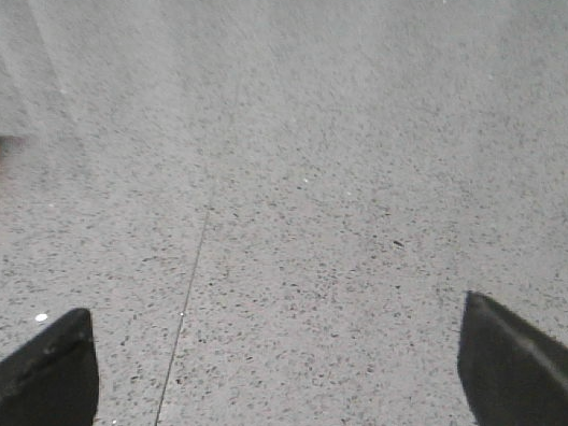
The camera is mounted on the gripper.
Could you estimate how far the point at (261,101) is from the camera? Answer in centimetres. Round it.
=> 45
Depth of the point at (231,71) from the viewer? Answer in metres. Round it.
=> 0.48
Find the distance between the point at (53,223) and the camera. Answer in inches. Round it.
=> 14
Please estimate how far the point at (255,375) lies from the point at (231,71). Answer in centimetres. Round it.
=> 30
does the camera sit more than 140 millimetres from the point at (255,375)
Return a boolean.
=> true
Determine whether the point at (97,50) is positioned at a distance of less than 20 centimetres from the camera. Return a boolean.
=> false
